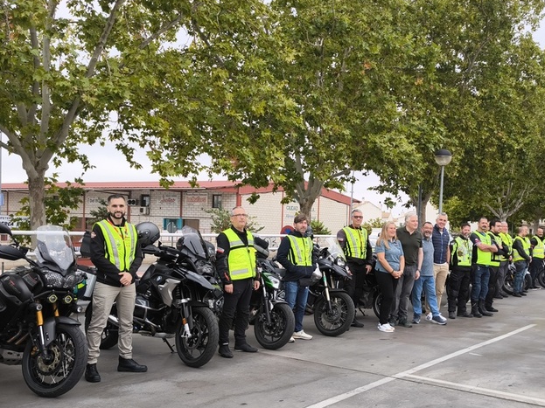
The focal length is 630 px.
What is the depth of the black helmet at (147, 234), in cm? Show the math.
Endpoints: (146, 221), (145, 247)
True size ~ 27.6 cm
Size in pixels = sqrt((146 - 145)**2 + (247 - 221)**2) = 26 px
Depth = focal length * true size / size in pixels = 630 * 27.6 / 26 = 668.8 cm
